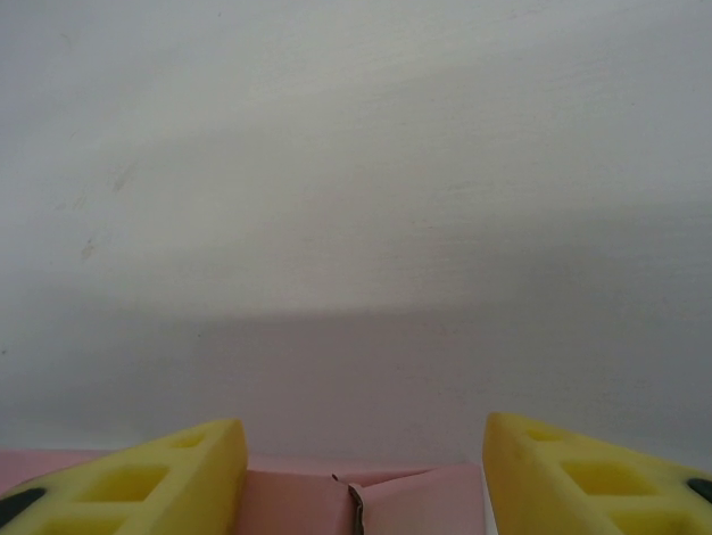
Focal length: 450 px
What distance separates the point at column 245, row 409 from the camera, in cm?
Somewhere near 21.7 centimetres.
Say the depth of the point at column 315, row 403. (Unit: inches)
Approximately 7.9 inches.
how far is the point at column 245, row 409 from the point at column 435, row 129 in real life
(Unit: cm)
That's roughly 16.3 centimetres.
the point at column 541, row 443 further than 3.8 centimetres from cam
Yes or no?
Yes
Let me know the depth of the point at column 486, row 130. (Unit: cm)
Somewhere near 19.6 centimetres.
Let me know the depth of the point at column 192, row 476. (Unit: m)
0.069 metres or so.
